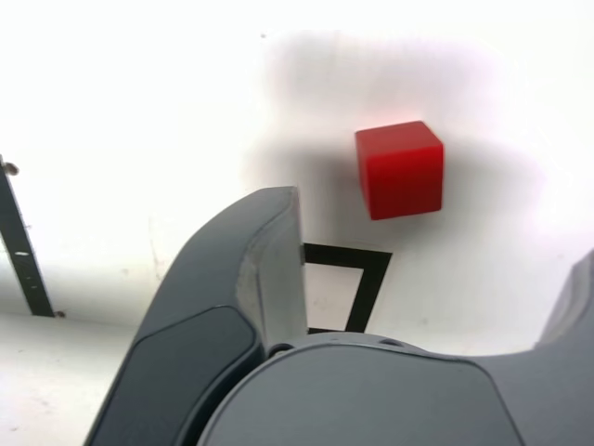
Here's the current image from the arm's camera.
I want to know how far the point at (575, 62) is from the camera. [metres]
Roughly 0.197 m

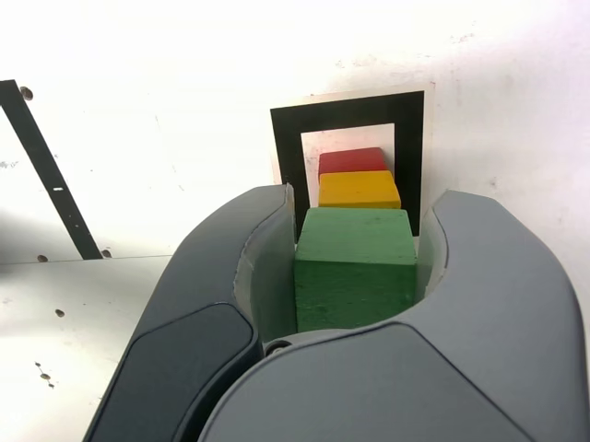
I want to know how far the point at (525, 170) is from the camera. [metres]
Roughly 0.240 m

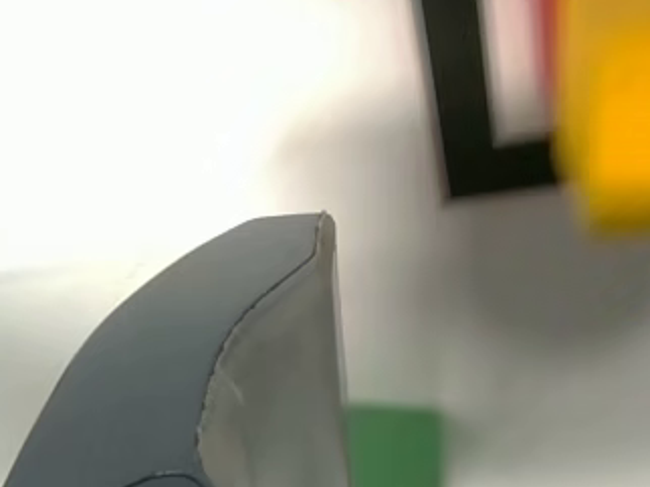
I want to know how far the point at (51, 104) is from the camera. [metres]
Roughly 0.231 m

